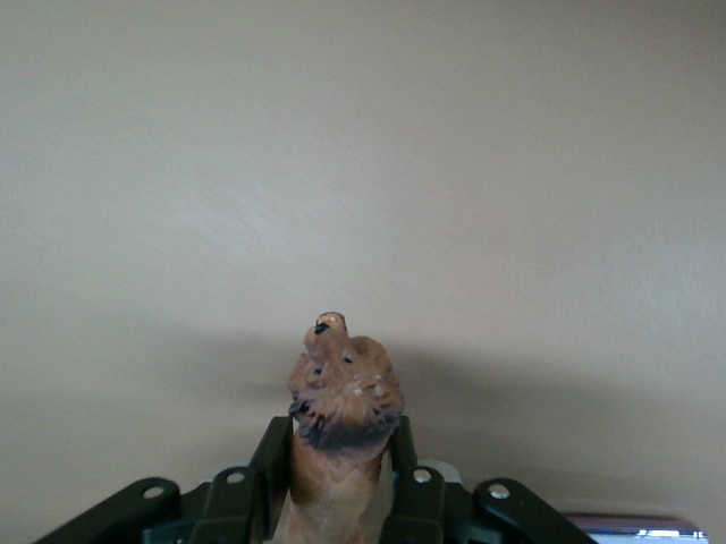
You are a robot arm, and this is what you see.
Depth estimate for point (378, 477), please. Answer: 0.145m.
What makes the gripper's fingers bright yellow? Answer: They aren't yellow; they're black.
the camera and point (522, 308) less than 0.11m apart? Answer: No.
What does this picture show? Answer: A black robotic gripper holds a brown, lion-like figurine in front of a plain greyish-beige surface, with part of a shiny dark-edged object at the lower right.
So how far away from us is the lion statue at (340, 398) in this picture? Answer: Looks like 0.120m.
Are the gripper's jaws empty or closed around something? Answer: They are closed around an animal figurine.
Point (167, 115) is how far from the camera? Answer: Estimated at 0.226m.
